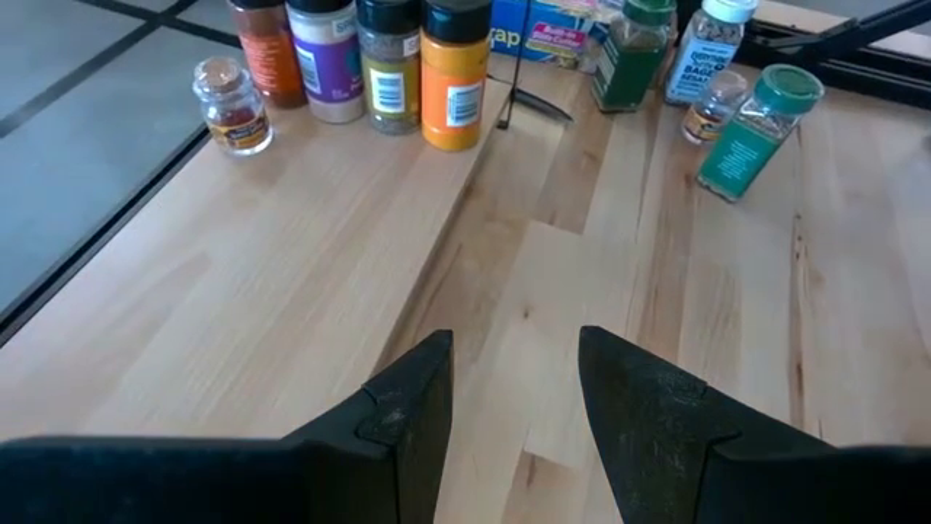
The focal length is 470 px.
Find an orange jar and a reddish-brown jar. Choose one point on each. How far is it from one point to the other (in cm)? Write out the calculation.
Orange jar: pixel (444, 73), depth ≈ 31.0 cm
Reddish-brown jar: pixel (269, 48), depth ≈ 33.8 cm
Difference across the image ≈ 13.1 cm
Depth difference = 33.8 − 31.0 = 2.8 cm
Straight-line distance = √(difference across the image² + depth difference²) = √(13.1² + 2.8²) = 13.4 cm
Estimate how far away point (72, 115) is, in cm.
156.4
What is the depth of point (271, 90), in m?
0.369
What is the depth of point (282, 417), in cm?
24.8
